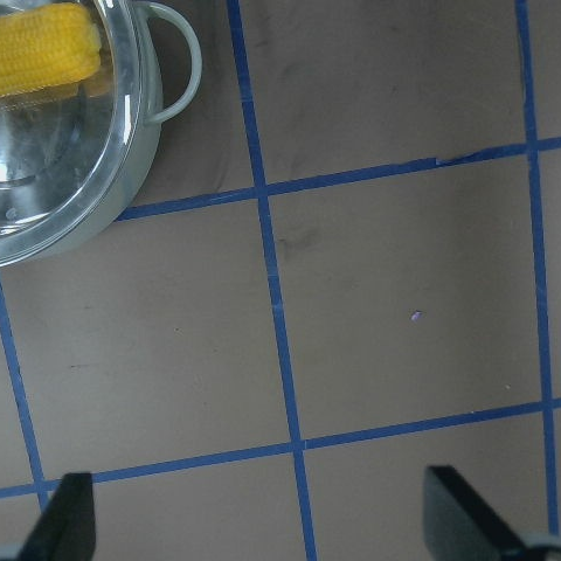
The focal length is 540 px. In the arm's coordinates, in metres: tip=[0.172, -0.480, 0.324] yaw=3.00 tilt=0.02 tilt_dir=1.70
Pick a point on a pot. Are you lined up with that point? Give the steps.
Pot: pixel (136, 174)
Where the gripper would land: (227, 306)
Offset right in the image ≈ -0.067 m
Offset up in the image ≈ 0.112 m
Image right, in the arm's axes = (cos(yaw), sin(yaw)) = (cos(3.00), sin(3.00)) = (-0.990, 0.141)
Image up, in the arm's axes = (-sin(yaw), cos(yaw)) = (-0.141, -0.990)
Move = offset right · image right + offset up · image up = -0.067 · (-0.990, 0.141) + 0.112 · (-0.141, -0.990) = (0.051, -0.120) m
New position = tip + move = (0.172, -0.480) + (0.051, -0.120) = (0.223, -0.600) m
Distance to move = √(0.051² + (-0.120)²) = 0.130 m
Lined up (within 0.02 m)? 0.130 ≥ 0.02, so no
